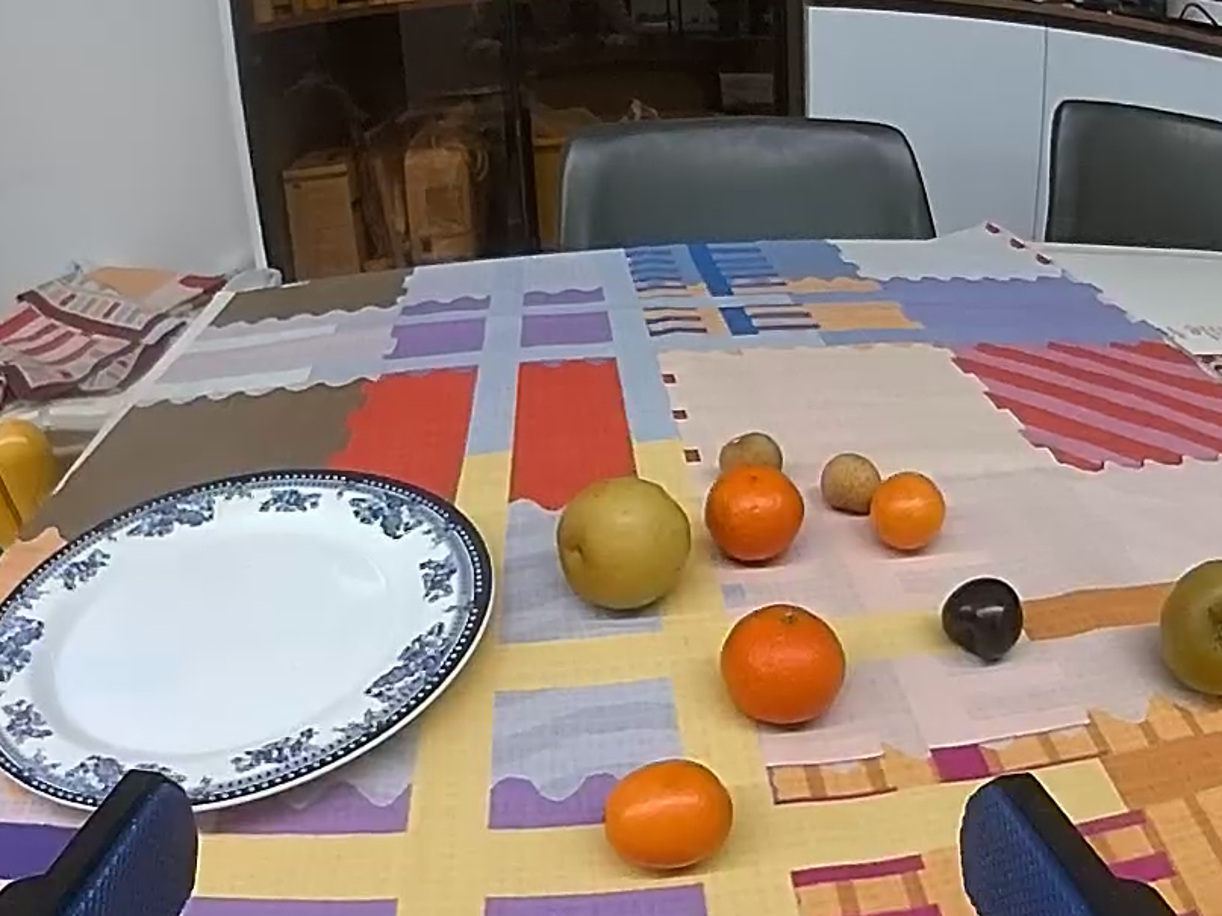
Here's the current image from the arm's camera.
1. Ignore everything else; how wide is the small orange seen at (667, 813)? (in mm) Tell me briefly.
Maybe 35 millimeters.
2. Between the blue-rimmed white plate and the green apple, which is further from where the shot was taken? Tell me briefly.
the blue-rimmed white plate
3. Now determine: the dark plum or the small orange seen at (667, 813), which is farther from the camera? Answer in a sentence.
The dark plum is further.
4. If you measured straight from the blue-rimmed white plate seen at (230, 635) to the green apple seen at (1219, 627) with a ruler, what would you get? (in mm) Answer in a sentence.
My estimate is 365 millimeters.
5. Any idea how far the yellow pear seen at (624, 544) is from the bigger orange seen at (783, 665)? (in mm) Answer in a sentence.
They're about 77 millimeters apart.
